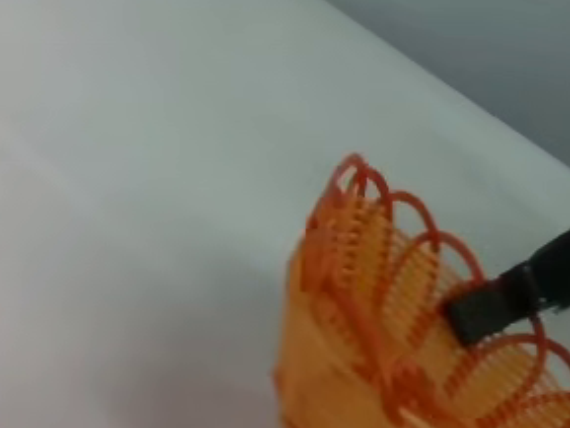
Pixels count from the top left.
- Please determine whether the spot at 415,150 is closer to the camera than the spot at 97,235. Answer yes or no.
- No
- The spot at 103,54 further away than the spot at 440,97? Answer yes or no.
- No
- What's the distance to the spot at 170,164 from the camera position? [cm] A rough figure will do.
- Roughly 56 cm
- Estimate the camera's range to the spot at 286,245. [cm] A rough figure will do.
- Roughly 55 cm
